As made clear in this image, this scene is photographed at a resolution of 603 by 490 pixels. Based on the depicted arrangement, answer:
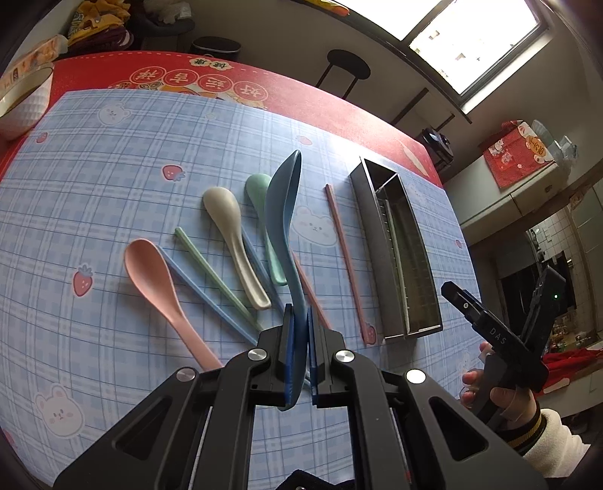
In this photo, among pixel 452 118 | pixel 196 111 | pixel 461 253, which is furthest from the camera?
pixel 452 118

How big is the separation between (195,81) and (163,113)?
5.03 inches

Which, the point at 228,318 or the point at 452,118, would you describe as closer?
the point at 228,318

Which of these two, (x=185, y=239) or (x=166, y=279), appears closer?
(x=166, y=279)

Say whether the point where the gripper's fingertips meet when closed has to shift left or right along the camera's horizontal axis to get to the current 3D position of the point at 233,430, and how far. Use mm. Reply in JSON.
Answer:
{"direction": "left", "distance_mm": 17}

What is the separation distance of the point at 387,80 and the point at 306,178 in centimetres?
125.1

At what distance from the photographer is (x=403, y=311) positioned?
0.249m

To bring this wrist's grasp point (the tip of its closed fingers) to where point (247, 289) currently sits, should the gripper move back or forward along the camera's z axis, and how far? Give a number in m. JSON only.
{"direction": "forward", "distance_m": 0.084}

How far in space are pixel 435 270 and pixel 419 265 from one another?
0.097m

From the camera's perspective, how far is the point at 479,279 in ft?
6.994

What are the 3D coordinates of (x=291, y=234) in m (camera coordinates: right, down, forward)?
(-0.009, -0.019, 0.273)

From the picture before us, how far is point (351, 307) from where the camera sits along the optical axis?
26.9 cm

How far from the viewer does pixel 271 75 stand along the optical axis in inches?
16.93

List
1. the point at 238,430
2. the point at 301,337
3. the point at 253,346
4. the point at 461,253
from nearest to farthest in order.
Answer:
the point at 238,430 < the point at 301,337 < the point at 253,346 < the point at 461,253

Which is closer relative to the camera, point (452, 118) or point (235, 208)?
point (235, 208)

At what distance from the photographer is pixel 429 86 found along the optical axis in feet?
3.360

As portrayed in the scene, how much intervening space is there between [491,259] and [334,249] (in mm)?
3631

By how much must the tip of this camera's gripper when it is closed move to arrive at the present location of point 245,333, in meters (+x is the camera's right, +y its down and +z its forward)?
(-0.049, 0.041, 0.068)

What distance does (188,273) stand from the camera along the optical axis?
20.2cm

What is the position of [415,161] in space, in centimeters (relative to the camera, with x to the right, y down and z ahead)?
(32.4, -24.9, 56.3)

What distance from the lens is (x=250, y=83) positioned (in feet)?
1.241

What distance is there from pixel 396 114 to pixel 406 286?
4.688ft

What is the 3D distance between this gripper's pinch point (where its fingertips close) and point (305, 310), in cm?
2.1

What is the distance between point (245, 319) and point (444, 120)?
5.982 ft

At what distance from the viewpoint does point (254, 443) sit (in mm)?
159

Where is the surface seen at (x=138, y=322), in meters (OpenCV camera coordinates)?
(-0.142, 0.064, 0.161)

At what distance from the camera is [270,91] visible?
0.396 metres
